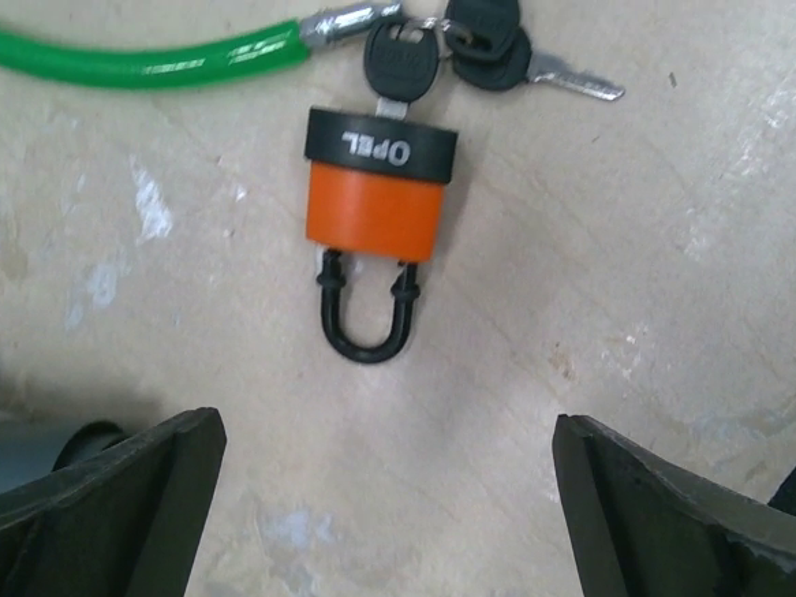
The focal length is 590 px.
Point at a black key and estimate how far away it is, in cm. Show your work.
Pixel: (402, 51)
Endpoints: (365, 60), (438, 60)
Size in the image = 438 − 365 = 73 px
Physical size ≈ 2.2 cm
Depth = focal length × physical size / size in the image = 590 × 2.2 / 73 = 17.8 cm
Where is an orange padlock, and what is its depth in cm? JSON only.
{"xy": [381, 157], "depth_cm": 17.4}
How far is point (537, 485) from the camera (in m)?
0.22
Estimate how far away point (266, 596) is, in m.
0.25
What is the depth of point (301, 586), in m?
0.25
